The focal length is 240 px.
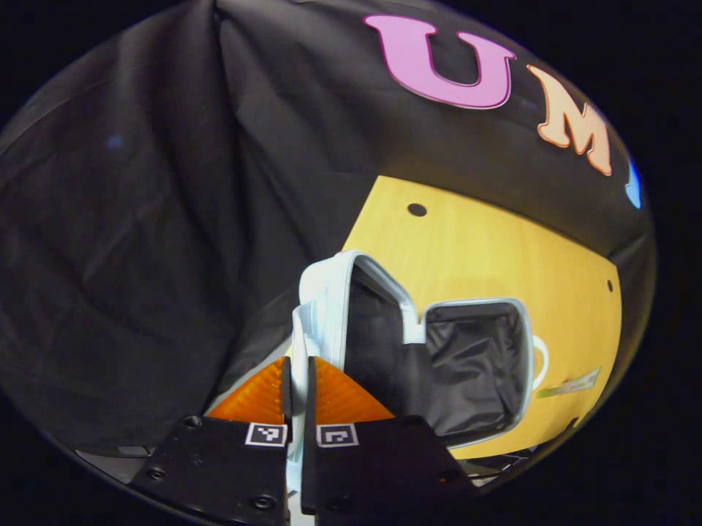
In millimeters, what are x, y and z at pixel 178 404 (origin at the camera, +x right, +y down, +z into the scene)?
(-576, 586, 513)

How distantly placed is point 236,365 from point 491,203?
1212mm

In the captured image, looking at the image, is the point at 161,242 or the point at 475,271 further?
the point at 475,271

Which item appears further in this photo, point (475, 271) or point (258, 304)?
point (258, 304)

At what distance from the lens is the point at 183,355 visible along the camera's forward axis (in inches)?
20.98

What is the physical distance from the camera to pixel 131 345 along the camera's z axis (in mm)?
343

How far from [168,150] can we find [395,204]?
588 millimetres

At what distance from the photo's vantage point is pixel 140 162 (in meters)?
0.270

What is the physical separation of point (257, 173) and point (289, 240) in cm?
34.8

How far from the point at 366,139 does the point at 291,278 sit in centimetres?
71.4

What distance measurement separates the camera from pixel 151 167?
30.1cm

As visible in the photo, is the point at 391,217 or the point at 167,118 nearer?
the point at 167,118

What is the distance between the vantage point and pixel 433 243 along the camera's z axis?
21.60 inches

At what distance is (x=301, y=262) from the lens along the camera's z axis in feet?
3.360

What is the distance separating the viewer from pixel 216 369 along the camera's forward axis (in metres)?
0.704

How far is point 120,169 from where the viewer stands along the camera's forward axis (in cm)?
23.2

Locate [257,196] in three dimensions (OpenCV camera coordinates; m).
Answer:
(-0.298, -0.252, 0.689)
